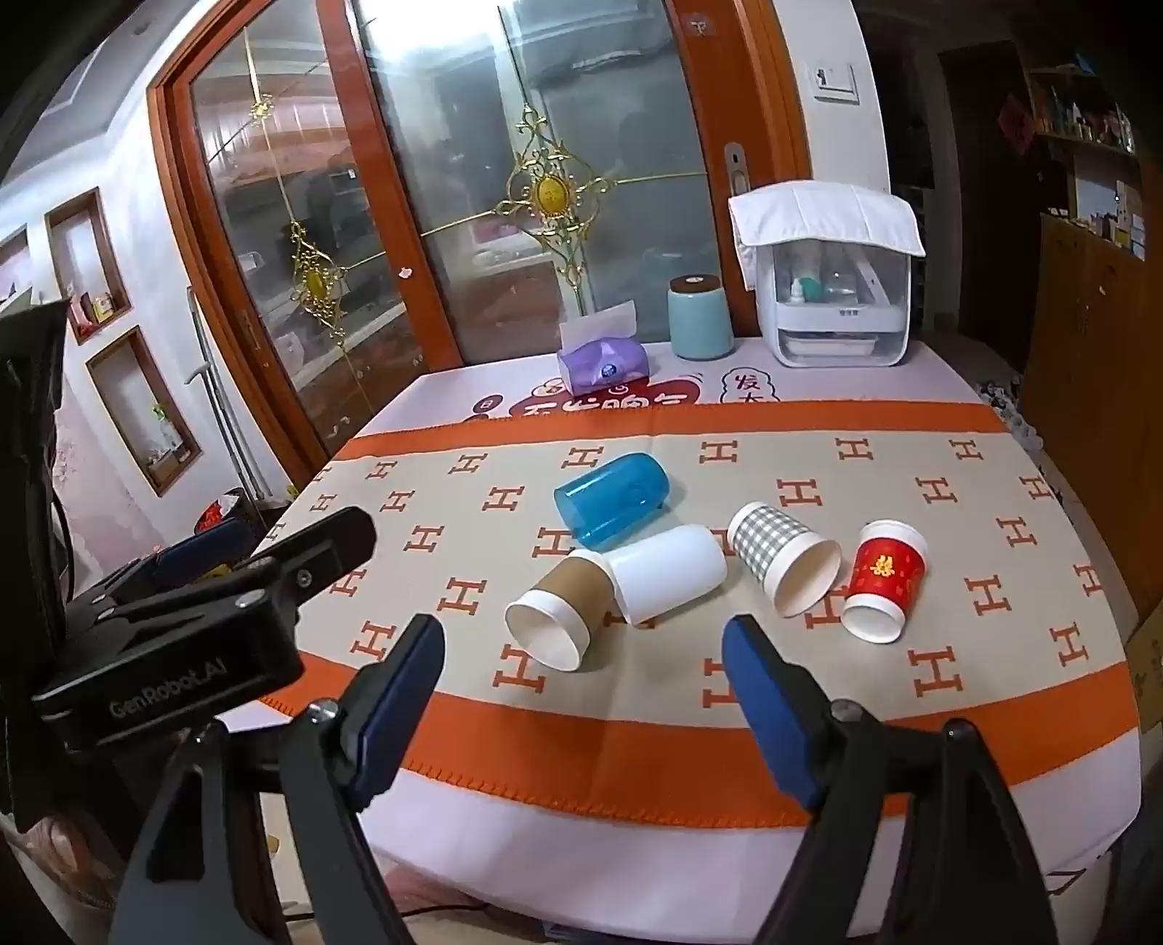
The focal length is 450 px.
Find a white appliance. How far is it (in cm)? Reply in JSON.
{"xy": [826, 251], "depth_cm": 52.0}
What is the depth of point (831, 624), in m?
0.313
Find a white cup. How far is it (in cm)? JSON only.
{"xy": [668, 569], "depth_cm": 34.1}
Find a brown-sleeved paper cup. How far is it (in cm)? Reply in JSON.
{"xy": [567, 611], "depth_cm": 31.6}
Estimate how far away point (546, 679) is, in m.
0.341
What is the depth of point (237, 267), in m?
0.895
